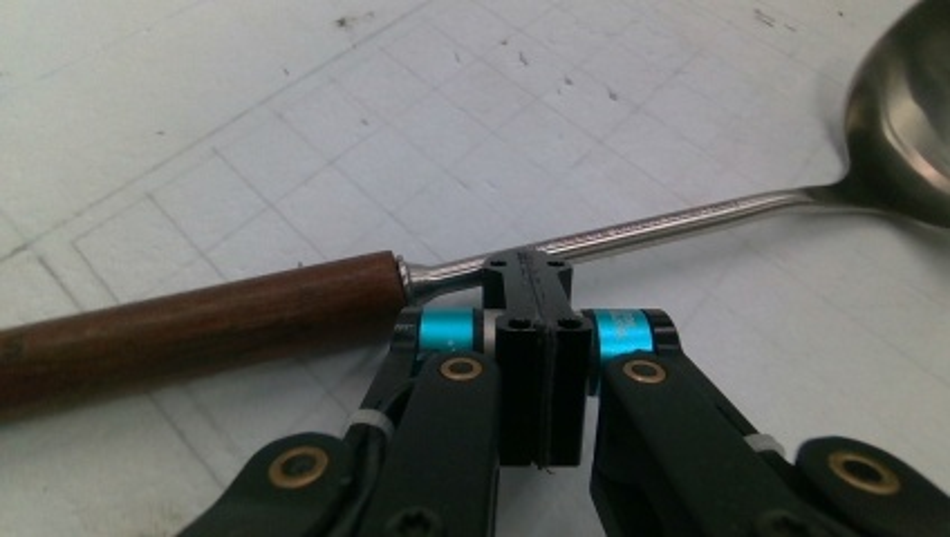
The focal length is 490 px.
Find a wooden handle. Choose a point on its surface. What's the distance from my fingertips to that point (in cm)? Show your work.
Where the fingertips would meet: at (516, 300), depth: about 11.4 cm
Wooden handle: at (326, 307), depth: about 10.3 cm
Ahead = object depth - fingertip depth = 10.3 - 11.4 = -1.1 cm
Right of the fingertips: about -4.1 cm
Down from the fingertips: about 0.1 cm
Total distance = sqrt(ahead^2 + right^2 + down^2) = sqrt((-1.1)^2 + (-4.1)^2 + 0.1^2) = 4.2 cm
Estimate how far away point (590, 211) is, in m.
0.128
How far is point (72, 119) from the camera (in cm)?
13.0
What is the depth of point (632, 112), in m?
0.145
